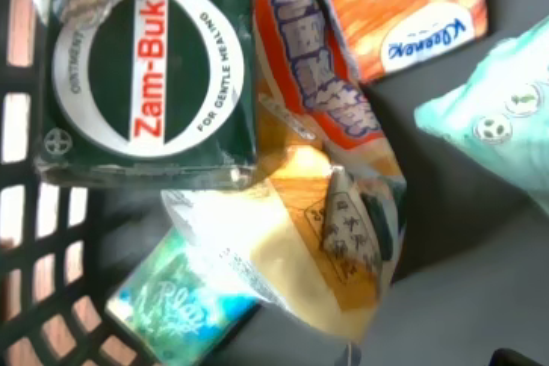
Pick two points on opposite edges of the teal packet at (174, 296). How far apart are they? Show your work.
Physical size: about 5.1 cm
Edge pixels: (141, 265), (220, 340)
Size in the image = sqrt((220 - 141)^2 + (340 - 265)^2) = 109 px
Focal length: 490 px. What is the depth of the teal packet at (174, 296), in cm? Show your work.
Depth = focal length * physical size / size in the image = 490 * 5.1 / 109 = 22.9 cm
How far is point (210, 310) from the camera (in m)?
0.226
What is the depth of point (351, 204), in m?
0.143
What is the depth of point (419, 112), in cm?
21.6
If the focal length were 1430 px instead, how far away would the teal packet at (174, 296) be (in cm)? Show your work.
Depth = focal length * physical size / size in the image = 1430 * 5.1 / 109 = 66.9 cm
